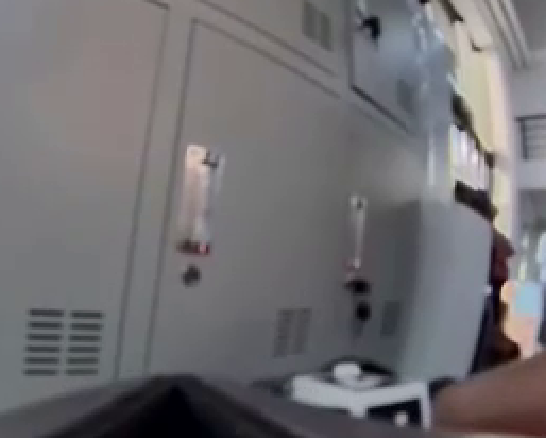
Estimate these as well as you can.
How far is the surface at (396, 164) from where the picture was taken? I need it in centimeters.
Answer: ~63.4 centimeters
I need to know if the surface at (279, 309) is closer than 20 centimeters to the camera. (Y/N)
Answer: N
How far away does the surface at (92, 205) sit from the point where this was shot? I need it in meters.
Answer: ~0.242 meters
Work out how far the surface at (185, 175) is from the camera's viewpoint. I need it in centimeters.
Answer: ~30.8 centimeters
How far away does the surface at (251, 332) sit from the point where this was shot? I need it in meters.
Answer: ~0.375 meters
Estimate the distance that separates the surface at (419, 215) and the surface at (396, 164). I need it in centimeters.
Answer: ~15.7 centimeters
